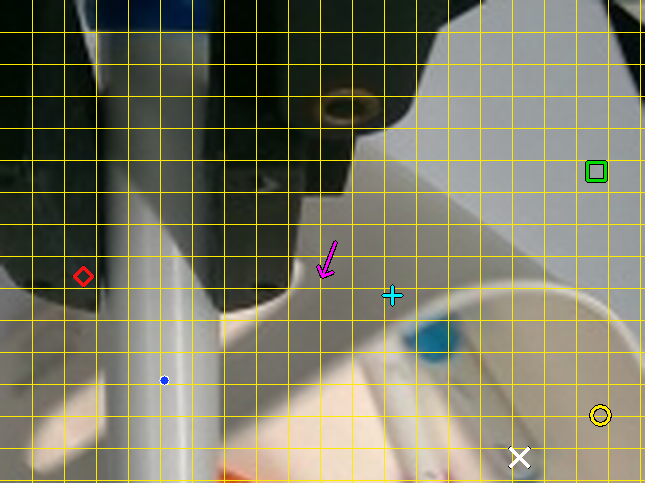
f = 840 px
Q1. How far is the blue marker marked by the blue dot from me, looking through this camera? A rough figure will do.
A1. 11 cm

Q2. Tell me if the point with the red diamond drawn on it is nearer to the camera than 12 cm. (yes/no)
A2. yes

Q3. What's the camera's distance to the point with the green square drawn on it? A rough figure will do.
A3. 34 cm

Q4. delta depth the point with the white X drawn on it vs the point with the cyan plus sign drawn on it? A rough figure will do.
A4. 18 cm

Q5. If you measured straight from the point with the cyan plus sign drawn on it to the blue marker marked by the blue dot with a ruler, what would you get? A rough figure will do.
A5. 7 cm

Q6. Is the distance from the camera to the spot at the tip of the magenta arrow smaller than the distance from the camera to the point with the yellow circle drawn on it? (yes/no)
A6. yes

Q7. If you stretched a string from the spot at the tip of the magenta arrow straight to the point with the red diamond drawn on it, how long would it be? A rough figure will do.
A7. 10 cm

